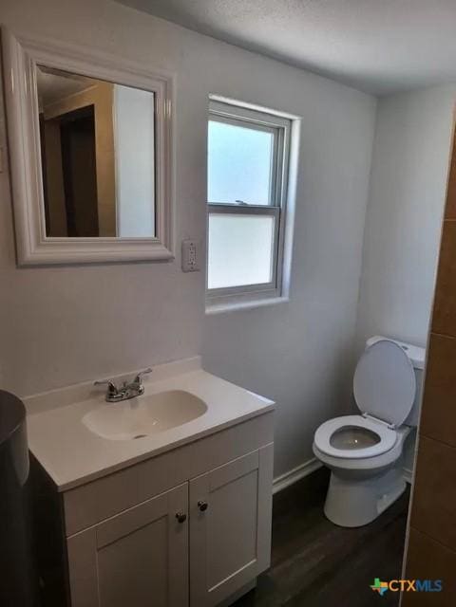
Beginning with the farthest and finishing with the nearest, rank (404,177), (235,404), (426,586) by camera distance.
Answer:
(404,177) > (235,404) > (426,586)

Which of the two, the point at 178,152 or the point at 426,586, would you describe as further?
the point at 178,152

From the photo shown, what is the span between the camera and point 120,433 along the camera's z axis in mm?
1606

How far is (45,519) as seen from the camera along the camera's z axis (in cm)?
123

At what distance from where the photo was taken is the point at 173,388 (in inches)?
69.1

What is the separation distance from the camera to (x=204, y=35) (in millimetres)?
1712

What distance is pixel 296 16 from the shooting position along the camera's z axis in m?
1.53

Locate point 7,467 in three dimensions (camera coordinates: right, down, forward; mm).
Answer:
(-452, 335, 878)

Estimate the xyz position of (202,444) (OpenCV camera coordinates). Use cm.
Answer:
(-8, 47, 143)

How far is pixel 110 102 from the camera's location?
1524 millimetres

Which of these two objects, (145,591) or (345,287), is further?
(345,287)

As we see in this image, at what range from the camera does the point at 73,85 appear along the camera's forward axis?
56.2 inches

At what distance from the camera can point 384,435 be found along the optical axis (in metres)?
2.24

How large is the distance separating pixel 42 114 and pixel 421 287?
6.92ft

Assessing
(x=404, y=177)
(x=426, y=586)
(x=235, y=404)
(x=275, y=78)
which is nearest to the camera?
(x=426, y=586)

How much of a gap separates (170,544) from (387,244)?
204cm

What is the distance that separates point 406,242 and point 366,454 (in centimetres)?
125

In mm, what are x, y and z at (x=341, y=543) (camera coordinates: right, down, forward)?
(550, 1167, 2080)

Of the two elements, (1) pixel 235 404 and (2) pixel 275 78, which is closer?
(1) pixel 235 404

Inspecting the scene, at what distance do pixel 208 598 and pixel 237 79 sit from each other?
208cm

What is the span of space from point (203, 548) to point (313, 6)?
1905mm

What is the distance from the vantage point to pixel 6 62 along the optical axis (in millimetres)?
1267

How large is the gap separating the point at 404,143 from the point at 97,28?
179 cm
